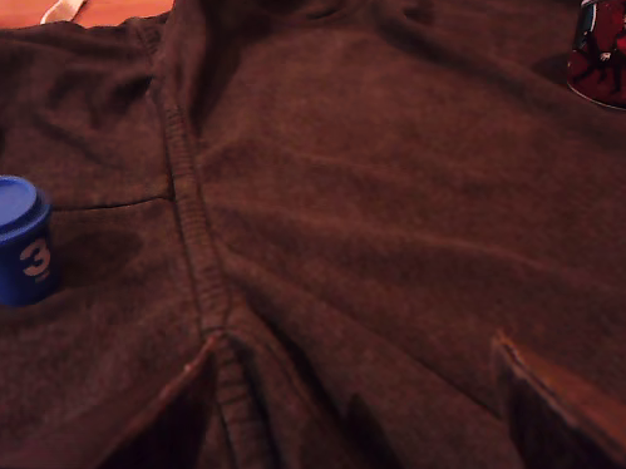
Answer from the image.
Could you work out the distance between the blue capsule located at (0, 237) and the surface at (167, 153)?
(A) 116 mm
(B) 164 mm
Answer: (A) 116 mm
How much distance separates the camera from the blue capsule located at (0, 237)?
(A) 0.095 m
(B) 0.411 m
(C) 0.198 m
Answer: (C) 0.198 m
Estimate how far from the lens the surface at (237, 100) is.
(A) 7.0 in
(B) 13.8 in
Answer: (B) 13.8 in
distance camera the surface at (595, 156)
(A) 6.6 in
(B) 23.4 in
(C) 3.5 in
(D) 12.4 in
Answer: (D) 12.4 in
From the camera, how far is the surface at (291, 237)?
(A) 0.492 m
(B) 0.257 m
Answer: (B) 0.257 m
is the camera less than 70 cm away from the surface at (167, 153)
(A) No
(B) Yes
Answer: (B) Yes
